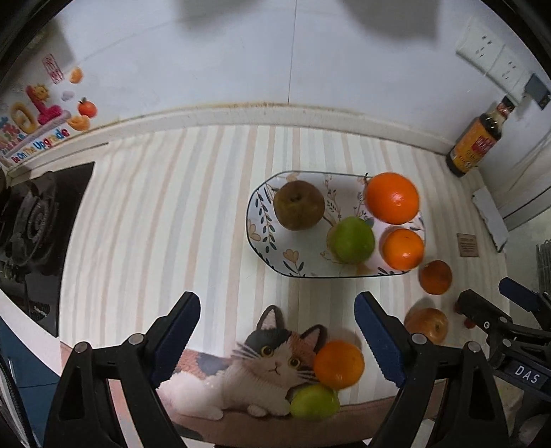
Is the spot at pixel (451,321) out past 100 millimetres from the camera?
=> yes
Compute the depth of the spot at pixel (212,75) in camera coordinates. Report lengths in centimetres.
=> 30 centimetres
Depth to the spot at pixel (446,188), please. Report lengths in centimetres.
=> 36 centimetres
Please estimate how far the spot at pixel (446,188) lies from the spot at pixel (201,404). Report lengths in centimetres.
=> 60 centimetres
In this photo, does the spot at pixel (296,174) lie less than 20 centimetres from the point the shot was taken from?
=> no
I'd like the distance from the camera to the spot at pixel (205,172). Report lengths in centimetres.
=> 35 centimetres
